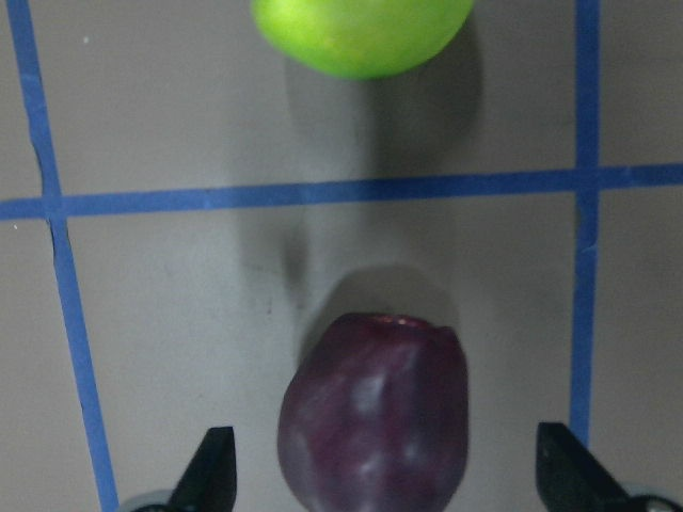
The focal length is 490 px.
Which is nearer to us in this shot, the spot at <133, 437> or the spot at <298, 68>?
spot at <298, 68>
Can you measure the spot at <298, 68> to the spot at <425, 56>? Answer in millimeters.
65
Give me the depth of the spot at <425, 56>. Answer in millimeters.
161
Judge whether the spot at <508, 289> lies more than 560 mm away from the camera. (yes/no)
No
need distance the spot at <479, 96> to the spot at <473, 17>
Answer in millimeters.
31
